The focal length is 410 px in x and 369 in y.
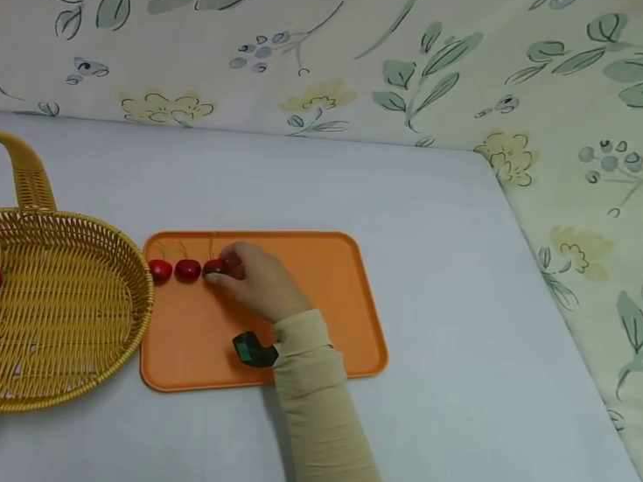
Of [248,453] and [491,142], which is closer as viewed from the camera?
[248,453]

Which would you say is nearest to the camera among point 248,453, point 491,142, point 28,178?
point 28,178

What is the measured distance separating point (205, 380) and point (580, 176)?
612mm

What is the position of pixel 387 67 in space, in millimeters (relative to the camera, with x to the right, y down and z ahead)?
(88, -261, 568)

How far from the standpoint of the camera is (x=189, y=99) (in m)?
0.547

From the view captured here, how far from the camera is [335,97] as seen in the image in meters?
0.608

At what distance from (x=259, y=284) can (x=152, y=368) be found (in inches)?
6.36

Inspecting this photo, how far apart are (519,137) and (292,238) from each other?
459 millimetres

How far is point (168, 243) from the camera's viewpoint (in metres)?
0.507

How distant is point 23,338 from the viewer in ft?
1.325

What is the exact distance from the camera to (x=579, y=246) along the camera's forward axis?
2.158 feet

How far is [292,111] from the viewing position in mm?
625

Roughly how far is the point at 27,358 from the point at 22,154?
24.6cm

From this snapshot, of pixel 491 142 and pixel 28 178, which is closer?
pixel 28 178

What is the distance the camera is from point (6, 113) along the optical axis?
53.0 cm

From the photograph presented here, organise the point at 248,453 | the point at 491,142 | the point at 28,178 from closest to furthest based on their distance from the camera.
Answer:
the point at 28,178, the point at 248,453, the point at 491,142

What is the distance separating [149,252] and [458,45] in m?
0.495

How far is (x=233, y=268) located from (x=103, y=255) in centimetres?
16.3

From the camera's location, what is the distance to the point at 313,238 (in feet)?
1.951

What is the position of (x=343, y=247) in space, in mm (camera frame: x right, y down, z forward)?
(29, 11, 602)

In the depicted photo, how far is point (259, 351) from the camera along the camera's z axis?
1.442 ft

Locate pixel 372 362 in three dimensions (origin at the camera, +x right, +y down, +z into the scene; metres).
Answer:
(0.060, 0.166, 0.540)
